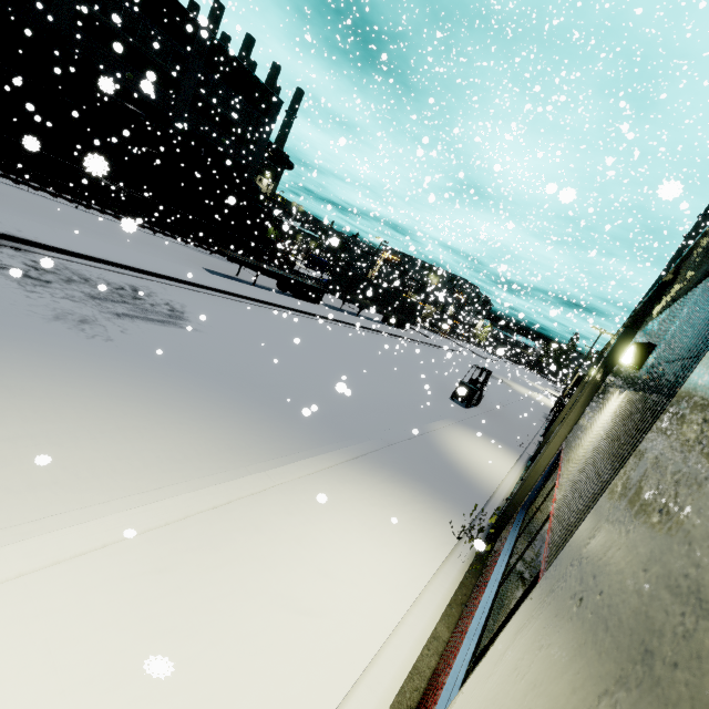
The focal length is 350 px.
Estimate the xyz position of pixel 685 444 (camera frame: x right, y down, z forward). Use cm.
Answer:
(63, 17, 67)

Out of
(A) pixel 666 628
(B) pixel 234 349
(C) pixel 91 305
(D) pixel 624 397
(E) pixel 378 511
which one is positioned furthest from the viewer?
(B) pixel 234 349

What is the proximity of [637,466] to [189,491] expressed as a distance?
5.35m

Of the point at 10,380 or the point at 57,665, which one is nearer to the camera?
the point at 57,665

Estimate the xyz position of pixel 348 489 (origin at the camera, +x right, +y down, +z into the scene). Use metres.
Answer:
(-0.11, 2.45, 6.45)

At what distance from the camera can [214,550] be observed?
409 centimetres

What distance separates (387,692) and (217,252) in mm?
22781

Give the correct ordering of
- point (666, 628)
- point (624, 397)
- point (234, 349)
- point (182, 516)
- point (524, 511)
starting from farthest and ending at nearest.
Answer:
point (234, 349) → point (524, 511) → point (182, 516) → point (624, 397) → point (666, 628)

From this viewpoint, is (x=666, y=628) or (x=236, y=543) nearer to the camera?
(x=666, y=628)

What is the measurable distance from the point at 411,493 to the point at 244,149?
3707 centimetres

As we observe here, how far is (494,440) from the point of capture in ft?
47.4

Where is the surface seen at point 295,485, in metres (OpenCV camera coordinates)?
(-0.98, 2.16, 5.84)

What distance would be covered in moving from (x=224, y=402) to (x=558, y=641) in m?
7.90

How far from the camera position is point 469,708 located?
94 cm

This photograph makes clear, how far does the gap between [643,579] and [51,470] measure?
19.0 feet

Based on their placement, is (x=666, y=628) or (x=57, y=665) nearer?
(x=666, y=628)

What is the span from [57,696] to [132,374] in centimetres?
561

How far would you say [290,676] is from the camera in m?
3.26

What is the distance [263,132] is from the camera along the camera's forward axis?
34.5m

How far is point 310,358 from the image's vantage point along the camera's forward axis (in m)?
14.1

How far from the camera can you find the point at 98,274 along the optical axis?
1175cm

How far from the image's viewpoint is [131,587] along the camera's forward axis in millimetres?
3324

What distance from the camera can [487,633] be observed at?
11.1ft
